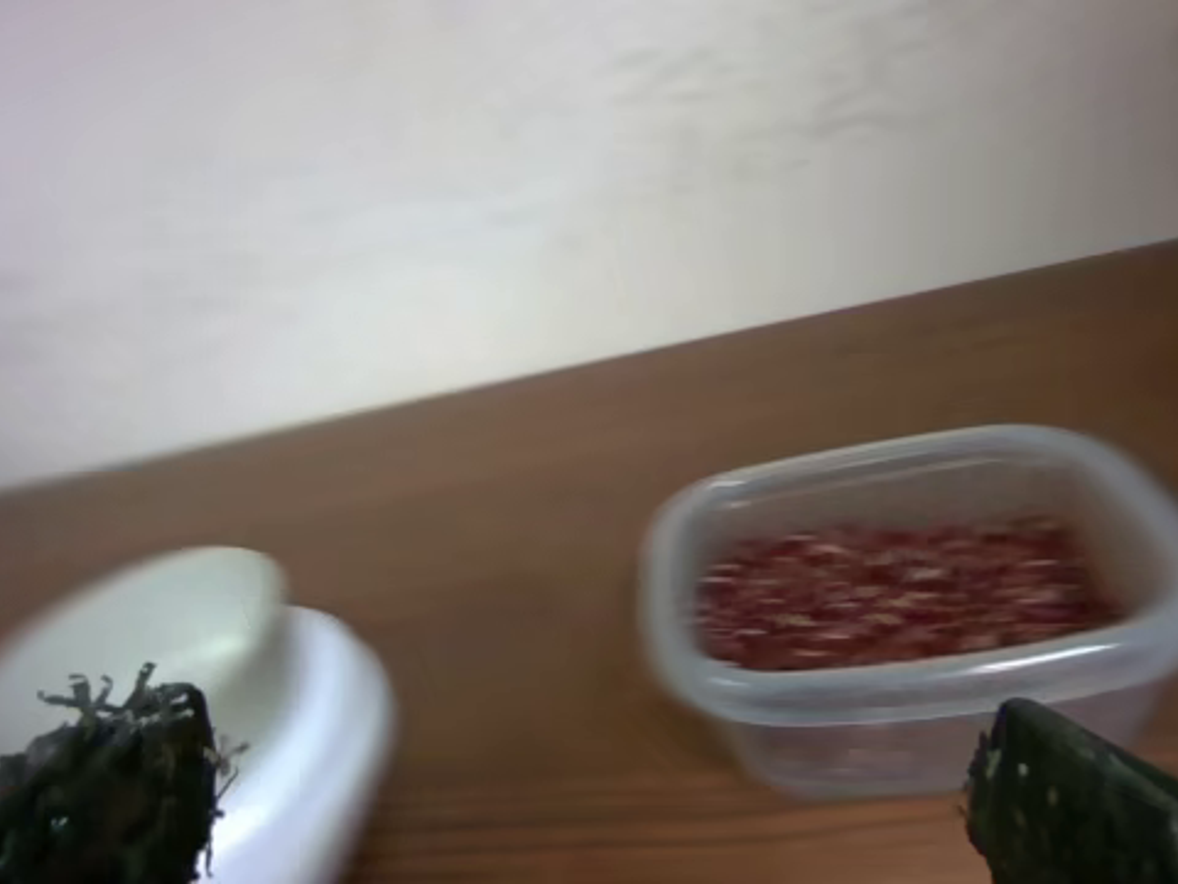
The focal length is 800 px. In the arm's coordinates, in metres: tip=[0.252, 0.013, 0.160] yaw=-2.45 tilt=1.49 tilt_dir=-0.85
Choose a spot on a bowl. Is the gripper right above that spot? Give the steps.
Bowl: pixel (850, 732)
Where the gripper would land: below the image
Offset right in the image ≈ 0.036 m
Offset up in the image ≈ 0.094 m
Image right, in the arm's axes = (cos(yaw), sin(yaw)) = (cos(-2.45), sin(-2.45)) = (-0.770, -0.638)
Image up, in the arm's axes = (-sin(yaw), cos(yaw)) = (0.638, -0.770)
Move = offset right × image right + offset up × image up = 0.036 × (-0.770, -0.638) + 0.094 × (0.638, -0.770) = (0.032, -0.095) m
Goal = tip + move = (0.252, 0.013) + (0.032, -0.095) = (0.284, -0.082) m
Distance to move = √(0.032² + (-0.095)²) = 0.100 m
Lined up (within 0.02 m)? 0.100 ≥ 0.02, so no
